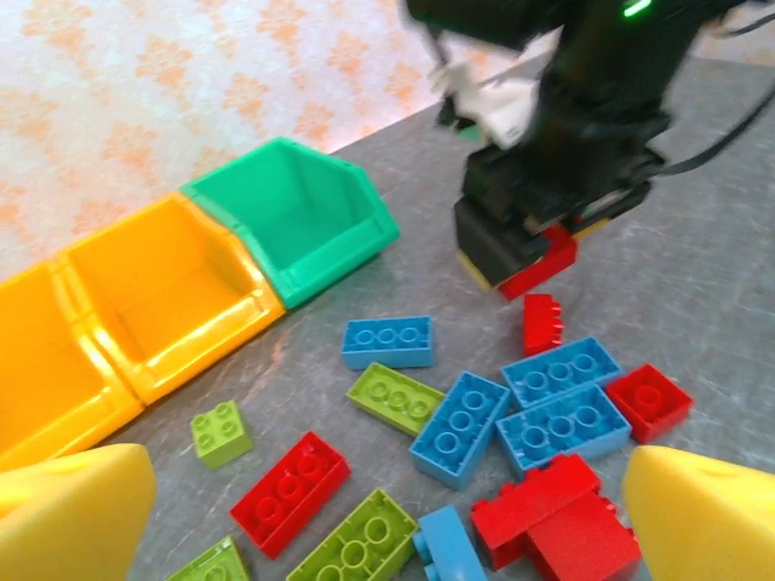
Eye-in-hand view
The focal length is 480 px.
[request] Picture a shutter sliding down over the image from the top. Which gets covered first: the blue lego at (x=445, y=550) or the blue brick at (x=448, y=450)?
[reply] the blue brick
[request] Suppose someone rolled the small lime green brick at (x=222, y=438) directly at the blue brick at (x=448, y=450). Would it head toward the right or left of the photo?
[reply] right
[request] Dragging the small lime green brick at (x=222, y=438) to the right in the image: toward the centre or away from the centre?
[reply] toward the centre
[request] If the robot must leave behind whichever item appears nearer the top of the photo, which of the blue brick at (x=448, y=450) or the blue lego at (x=445, y=550) does it take?
[reply] the blue lego
